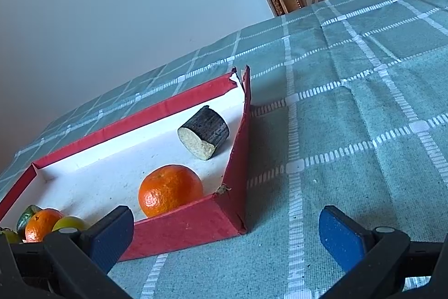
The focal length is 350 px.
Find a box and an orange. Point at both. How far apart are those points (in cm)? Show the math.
Box: pixel (96, 174), depth ≈ 37.1 cm
Orange: pixel (173, 186), depth ≈ 22.1 cm
Offset in the image plane ≈ 11.4 cm
Depth offset = 37.1 - 22.1 = 15.0 cm
Total distance = sqrt(offset in the image plane^2 + depth offset^2) = sqrt(11.4^2 + 15.0^2) = 18.8 cm
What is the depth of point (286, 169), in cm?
23.3
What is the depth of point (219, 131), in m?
0.286
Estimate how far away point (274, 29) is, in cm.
58.2
